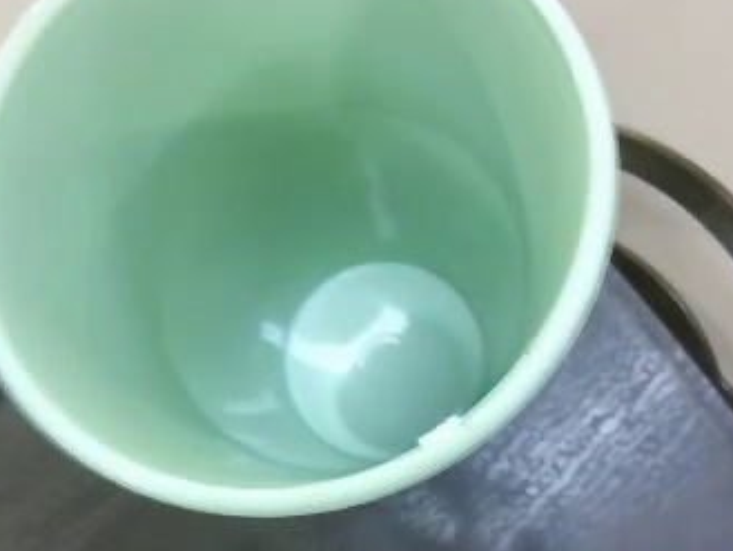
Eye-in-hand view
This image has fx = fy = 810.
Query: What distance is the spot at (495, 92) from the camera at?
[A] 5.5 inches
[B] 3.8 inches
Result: [A] 5.5 inches
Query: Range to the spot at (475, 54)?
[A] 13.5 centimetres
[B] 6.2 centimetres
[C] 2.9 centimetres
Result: [A] 13.5 centimetres
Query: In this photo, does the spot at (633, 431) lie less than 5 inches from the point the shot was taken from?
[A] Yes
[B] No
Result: [B] No
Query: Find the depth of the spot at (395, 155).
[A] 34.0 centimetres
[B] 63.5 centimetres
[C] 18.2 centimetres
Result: [C] 18.2 centimetres
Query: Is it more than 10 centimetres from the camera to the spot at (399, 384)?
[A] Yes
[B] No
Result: [A] Yes
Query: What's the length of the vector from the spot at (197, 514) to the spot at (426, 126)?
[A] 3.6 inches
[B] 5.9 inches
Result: [B] 5.9 inches
